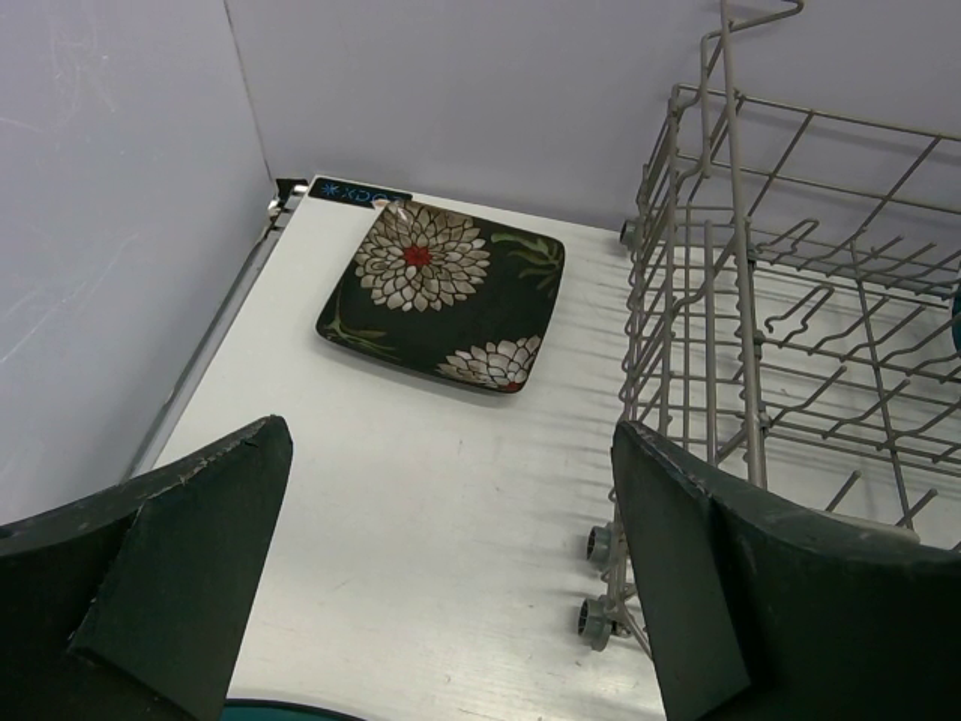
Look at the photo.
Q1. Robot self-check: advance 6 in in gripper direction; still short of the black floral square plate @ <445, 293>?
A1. Yes

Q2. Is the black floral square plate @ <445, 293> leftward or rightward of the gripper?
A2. Left

